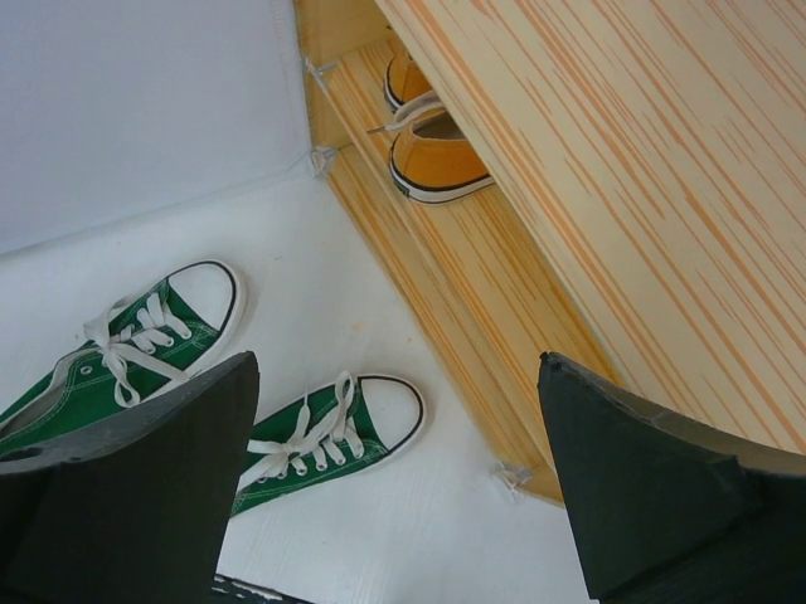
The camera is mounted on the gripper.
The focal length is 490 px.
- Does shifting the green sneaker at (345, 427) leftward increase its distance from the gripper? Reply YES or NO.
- YES
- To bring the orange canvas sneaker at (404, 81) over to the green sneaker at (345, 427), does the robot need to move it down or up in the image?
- Down
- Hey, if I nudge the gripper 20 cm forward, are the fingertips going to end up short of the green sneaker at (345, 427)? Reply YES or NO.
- NO
